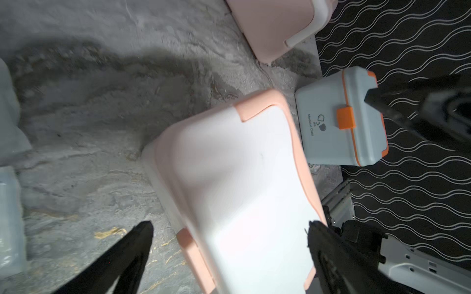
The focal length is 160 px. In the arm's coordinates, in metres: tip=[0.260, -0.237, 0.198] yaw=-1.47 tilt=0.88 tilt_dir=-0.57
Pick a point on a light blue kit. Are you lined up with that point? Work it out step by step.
Light blue kit: at (336, 119)
Spot straight below the gripper: (202, 217)
Gap right in the picture ≈ 0.368 m
Gap up in the picture ≈ 0.146 m
Picture right, in the arm's axes = (cos(yaw), sin(yaw)) = (cos(-1.47), sin(-1.47)) = (0.101, -0.995)
Picture up, in the arm's axes = (-sin(yaw), cos(yaw)) = (0.995, 0.101)
Move = gap right · picture right + gap up · picture up = 0.368 · (0.101, -0.995) + 0.146 · (0.995, 0.101) = (0.182, -0.351) m
Target = tip + move = (0.260, -0.237) + (0.182, -0.351) = (0.442, -0.588) m
Length of the move = √(0.182² + (-0.351)²) = 0.395 m
Lined up (within 0.02 m)? 0.395 ≥ 0.02, so no
